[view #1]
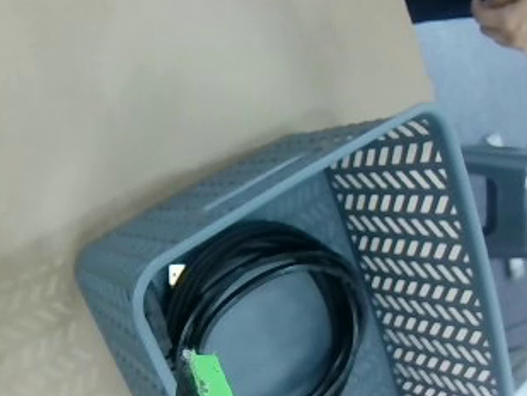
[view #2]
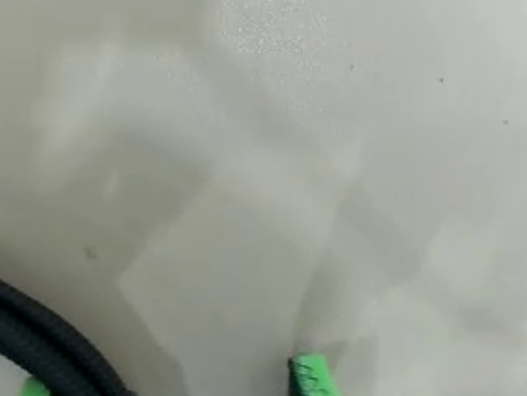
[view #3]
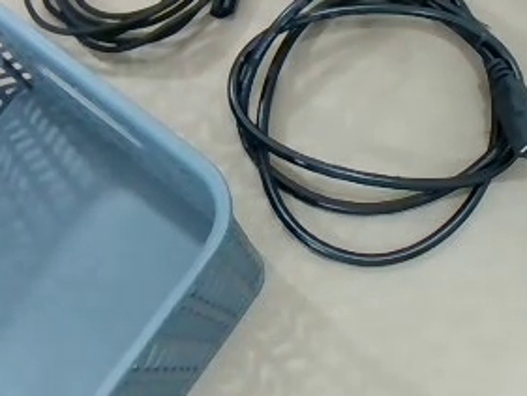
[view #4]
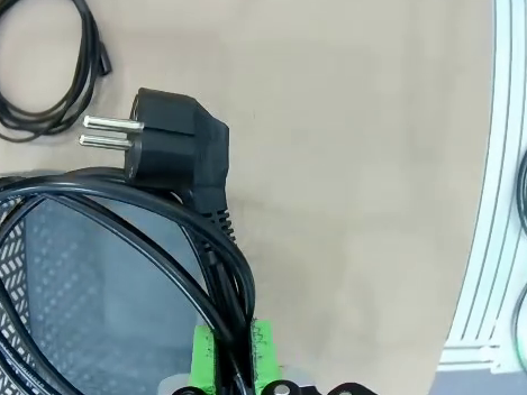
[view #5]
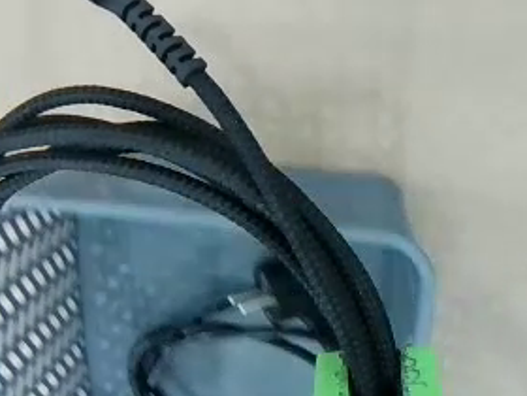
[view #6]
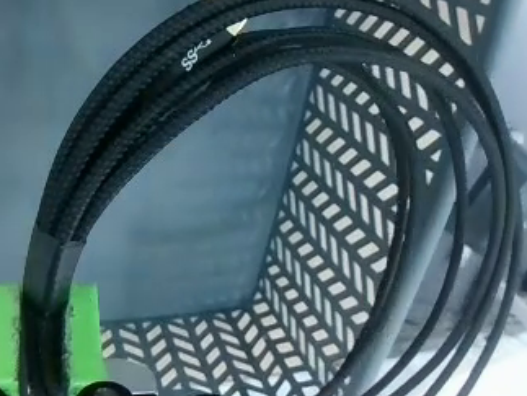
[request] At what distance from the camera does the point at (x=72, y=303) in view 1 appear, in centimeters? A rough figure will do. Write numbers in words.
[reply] thirty-five centimetres
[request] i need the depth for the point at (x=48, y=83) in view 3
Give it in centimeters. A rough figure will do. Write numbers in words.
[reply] thirty-seven centimetres
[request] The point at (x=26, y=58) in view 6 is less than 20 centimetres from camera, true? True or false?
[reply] false
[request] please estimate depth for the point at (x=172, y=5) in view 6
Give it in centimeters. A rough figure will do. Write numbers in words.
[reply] twenty-eight centimetres
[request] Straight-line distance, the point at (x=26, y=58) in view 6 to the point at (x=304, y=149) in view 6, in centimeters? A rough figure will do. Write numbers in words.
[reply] seventeen centimetres
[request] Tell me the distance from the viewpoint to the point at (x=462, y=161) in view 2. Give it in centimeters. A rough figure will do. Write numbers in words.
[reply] fifteen centimetres
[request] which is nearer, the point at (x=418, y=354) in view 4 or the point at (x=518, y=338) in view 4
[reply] the point at (x=418, y=354) in view 4
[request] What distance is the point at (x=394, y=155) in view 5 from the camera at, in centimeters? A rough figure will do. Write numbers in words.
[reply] thirty-eight centimetres
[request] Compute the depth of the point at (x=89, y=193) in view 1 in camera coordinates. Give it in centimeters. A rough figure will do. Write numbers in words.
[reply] thirty-six centimetres
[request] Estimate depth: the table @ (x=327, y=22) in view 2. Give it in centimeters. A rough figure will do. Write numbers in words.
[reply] fourteen centimetres
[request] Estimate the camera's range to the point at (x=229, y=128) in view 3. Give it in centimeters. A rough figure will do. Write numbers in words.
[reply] thirty-eight centimetres
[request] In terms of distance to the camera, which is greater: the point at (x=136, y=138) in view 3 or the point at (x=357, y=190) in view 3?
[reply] the point at (x=357, y=190) in view 3
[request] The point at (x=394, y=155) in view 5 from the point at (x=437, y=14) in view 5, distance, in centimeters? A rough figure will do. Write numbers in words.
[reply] eight centimetres
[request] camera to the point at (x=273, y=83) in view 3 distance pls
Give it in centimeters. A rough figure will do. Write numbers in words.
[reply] thirty-seven centimetres
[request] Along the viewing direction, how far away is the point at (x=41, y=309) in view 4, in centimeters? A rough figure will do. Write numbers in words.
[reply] thirty-nine centimetres
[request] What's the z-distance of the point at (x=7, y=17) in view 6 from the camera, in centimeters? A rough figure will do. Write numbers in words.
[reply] twenty-eight centimetres
